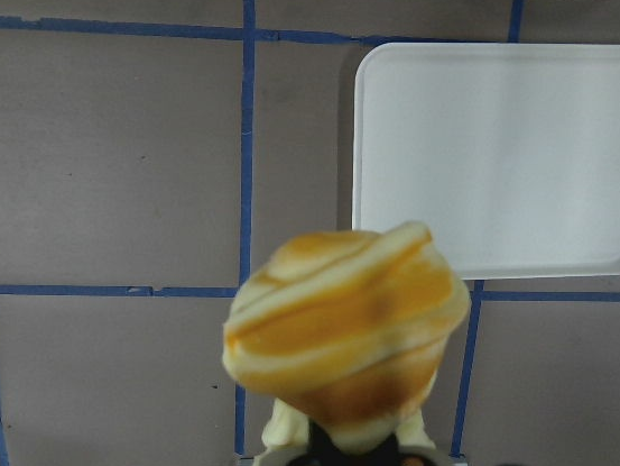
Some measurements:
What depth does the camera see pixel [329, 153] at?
about 48.3 cm

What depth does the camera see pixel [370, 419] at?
about 12.1 cm

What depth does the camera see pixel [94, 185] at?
about 47.3 cm

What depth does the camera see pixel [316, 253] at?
about 12.6 cm

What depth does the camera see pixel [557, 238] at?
about 52.1 cm

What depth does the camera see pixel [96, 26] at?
about 43.9 cm

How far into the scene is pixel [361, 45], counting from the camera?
about 46.0 cm

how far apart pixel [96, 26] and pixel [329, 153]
about 22.7 cm

